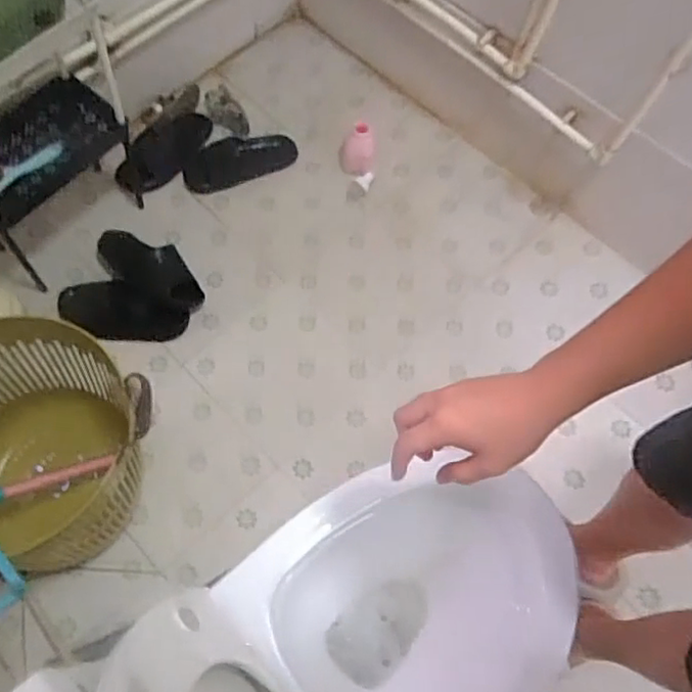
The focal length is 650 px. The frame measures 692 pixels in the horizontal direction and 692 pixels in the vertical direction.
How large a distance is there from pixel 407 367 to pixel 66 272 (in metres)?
0.745

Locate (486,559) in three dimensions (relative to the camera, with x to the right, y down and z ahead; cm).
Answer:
(20.4, 31.9, 98.8)

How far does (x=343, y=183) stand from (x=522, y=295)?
1.590 ft

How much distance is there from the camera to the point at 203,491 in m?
1.200

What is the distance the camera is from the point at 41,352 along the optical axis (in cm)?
105.5

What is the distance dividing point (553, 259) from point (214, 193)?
77.1 centimetres

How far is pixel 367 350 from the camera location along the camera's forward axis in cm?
137.0

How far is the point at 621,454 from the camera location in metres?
1.265

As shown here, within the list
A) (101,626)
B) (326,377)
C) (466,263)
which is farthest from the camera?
(466,263)

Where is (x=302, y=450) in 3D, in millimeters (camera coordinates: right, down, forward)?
(-90, 205, 1263)

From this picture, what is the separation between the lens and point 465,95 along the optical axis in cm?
158.4

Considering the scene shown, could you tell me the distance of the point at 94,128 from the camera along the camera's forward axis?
1212 mm

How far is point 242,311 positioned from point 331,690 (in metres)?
0.750

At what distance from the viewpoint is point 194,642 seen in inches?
23.91

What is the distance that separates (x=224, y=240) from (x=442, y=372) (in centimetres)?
54.9

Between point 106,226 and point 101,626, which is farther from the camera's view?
point 106,226

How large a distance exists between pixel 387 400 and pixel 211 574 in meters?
0.489

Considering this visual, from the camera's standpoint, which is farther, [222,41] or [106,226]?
[222,41]

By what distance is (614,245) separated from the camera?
1.475m

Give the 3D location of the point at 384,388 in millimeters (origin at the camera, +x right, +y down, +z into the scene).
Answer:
(75, 89, 1349)

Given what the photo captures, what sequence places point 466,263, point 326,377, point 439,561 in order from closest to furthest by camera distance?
1. point 439,561
2. point 326,377
3. point 466,263

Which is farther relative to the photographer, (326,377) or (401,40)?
(401,40)

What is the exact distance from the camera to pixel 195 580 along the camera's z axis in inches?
44.91
